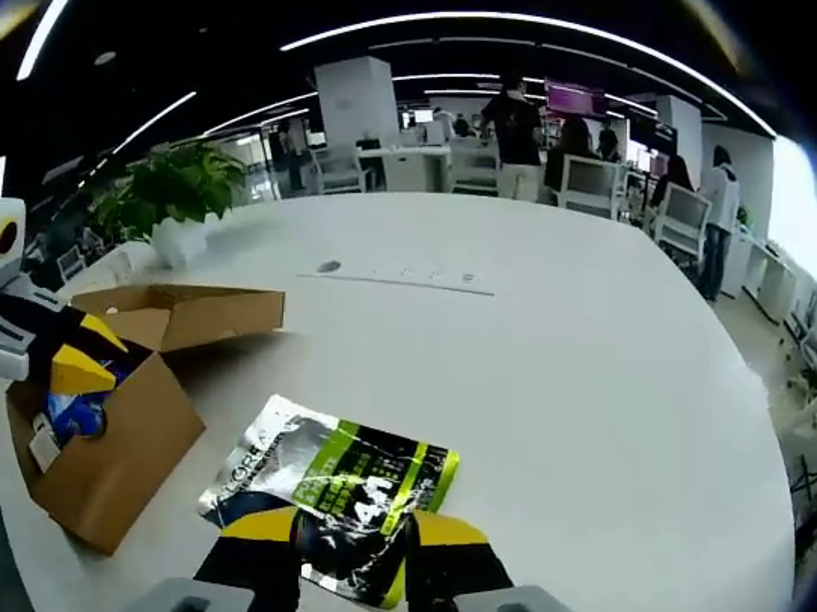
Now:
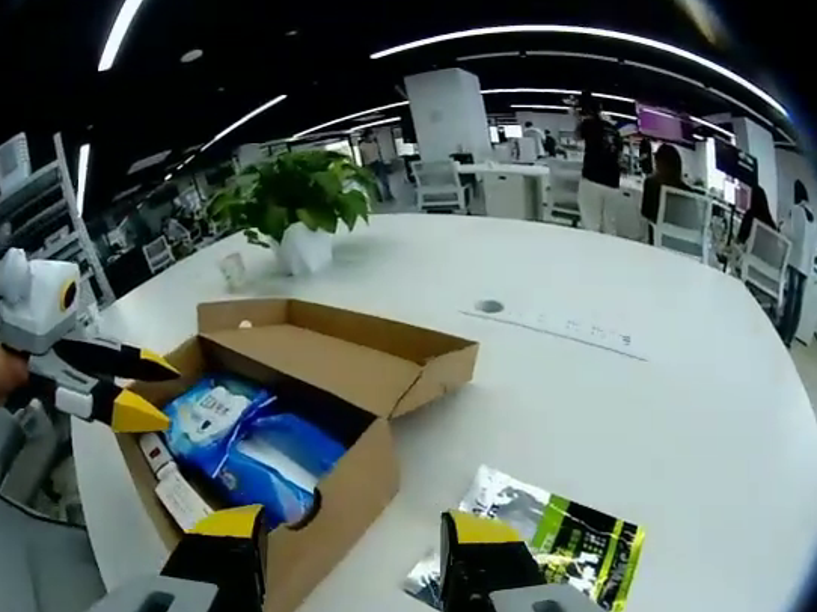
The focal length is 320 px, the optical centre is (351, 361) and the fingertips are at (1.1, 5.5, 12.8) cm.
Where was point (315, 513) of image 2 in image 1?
[105, 431]
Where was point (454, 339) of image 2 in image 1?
[253, 291]
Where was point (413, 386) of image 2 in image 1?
[171, 323]
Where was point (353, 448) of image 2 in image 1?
[130, 377]
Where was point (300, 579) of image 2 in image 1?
[111, 501]
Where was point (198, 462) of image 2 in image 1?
[60, 418]
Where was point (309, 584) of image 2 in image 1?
[130, 514]
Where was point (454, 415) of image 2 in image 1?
[263, 359]
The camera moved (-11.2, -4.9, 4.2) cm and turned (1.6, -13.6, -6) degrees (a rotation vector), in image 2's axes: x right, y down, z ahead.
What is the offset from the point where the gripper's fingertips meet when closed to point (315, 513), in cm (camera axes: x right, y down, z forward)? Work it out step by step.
Same point in image 1: (105, 431)
Lens distortion: too large to triangulate
Depth by eye ≈ 16.6 cm
Right of the camera ≈ -2.0 cm
Down from the camera ≈ 8.6 cm
Offset = (right, down, depth) - fingertips = (-2.0, 8.6, 16.6) - (1.1, 5.5, 12.8) = (-3.1, 3.1, 3.8) cm
Would closing now pinch that exact spot? no
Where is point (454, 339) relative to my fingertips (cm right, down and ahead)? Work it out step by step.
Same point in image 1: (253, 291)
Lens distortion: small
Corrected for the turn = (253, 291) rotated by (-1.6, 13.6, 6) degrees = (339, 297)
Shift in x = 339 - 454 = -115 px
Pixels from centre = 339 - 351 = -12 px
Depth = (focal length · move right - pixels from centre · move ahead) / shift = (320 · (-11.2) - (-12) · 4.2) / (-115) = (-3584 - (-50.4)) / (-115) = -3533.6 / (-115) = 30.7 cm
Right of the camera ≈ 10.3 cm
Down from the camera ≈ -2.2 cm
Offset = (right, down, depth) - fingertips = (10.3, -2.2, 30.7) - (1.1, 5.5, 12.8) = (9.2, -7.7, 17.9) cm
Would closing now pinch that exact spot? no
